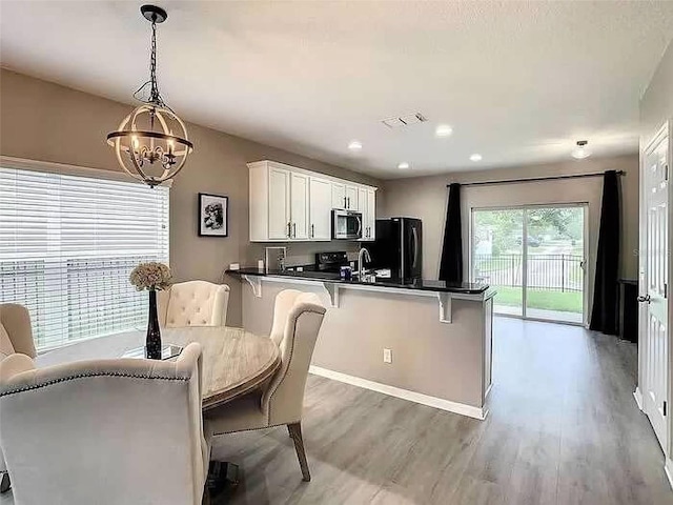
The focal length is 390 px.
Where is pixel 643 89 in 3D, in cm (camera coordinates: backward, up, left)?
(-302, 127, -239)

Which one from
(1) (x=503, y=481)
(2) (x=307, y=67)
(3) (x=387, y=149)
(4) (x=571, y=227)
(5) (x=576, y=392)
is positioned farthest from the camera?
(4) (x=571, y=227)

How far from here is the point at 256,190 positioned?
4484mm

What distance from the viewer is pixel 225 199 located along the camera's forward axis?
425 cm

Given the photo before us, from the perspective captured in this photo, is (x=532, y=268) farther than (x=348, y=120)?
Yes

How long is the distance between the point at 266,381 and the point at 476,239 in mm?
5757

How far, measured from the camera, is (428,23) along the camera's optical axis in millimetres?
2094

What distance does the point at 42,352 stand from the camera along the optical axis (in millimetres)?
2898

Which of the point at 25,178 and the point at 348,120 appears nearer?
the point at 25,178

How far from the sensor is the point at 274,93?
311 cm

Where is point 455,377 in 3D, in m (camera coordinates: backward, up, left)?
(-3.13, -1.01, -0.96)

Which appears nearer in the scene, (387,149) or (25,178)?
(25,178)

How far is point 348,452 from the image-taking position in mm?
2514

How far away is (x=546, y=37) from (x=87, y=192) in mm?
3445

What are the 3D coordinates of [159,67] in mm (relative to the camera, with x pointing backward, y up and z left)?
(-2654, 1263, 1213)

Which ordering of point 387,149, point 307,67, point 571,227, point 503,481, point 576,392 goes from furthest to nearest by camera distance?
point 571,227 > point 387,149 > point 576,392 > point 307,67 > point 503,481

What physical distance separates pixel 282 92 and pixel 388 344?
2.32 meters

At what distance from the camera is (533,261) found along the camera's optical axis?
642cm

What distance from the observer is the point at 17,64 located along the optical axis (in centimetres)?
262

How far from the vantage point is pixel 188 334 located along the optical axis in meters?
2.56

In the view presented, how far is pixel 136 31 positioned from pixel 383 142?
3038 mm

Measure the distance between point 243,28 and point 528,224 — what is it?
18.7 ft

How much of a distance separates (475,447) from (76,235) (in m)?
3.36
